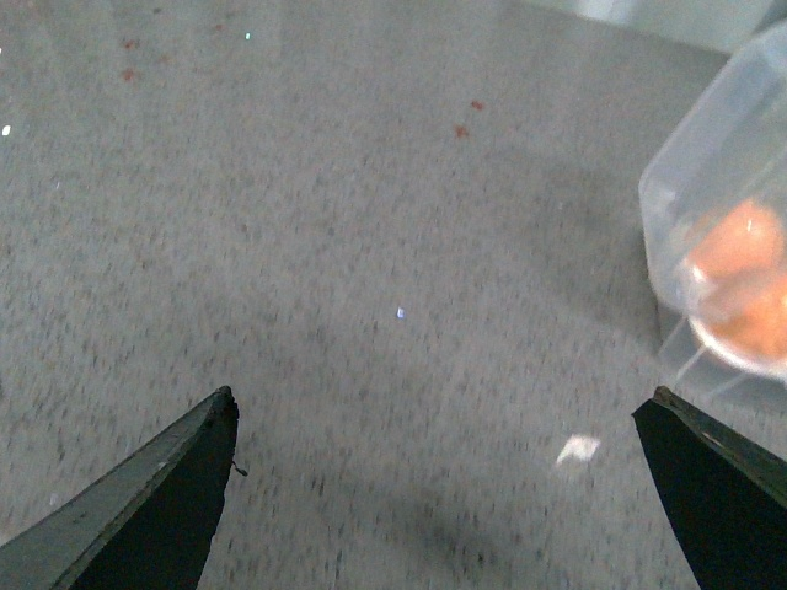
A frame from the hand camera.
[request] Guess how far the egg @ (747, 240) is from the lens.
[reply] That's 226 millimetres.
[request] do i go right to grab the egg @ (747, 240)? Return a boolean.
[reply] True
